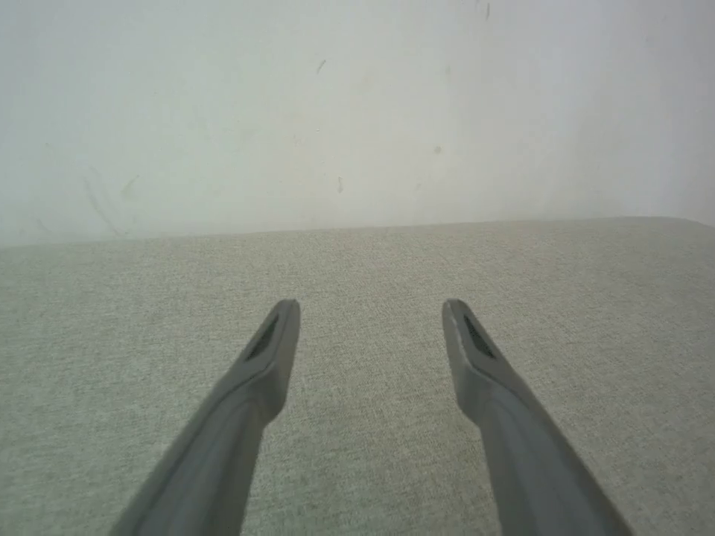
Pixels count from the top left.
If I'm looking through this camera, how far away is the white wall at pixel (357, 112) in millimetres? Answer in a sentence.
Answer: As far as I can tell, the white wall at pixel (357, 112) is 431 mm from the camera.
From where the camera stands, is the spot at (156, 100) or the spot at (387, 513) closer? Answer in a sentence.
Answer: Comparing the spot at (156, 100) with the spot at (387, 513), the nearer to the camera is the spot at (387, 513).
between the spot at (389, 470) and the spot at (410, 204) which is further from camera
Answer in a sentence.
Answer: Between the spot at (389, 470) and the spot at (410, 204), the object deeper in the scene is the spot at (410, 204).
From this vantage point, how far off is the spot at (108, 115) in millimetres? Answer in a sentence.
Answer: The z-distance from the camera to the spot at (108, 115) is 374 mm.
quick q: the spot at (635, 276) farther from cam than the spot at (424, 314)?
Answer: yes
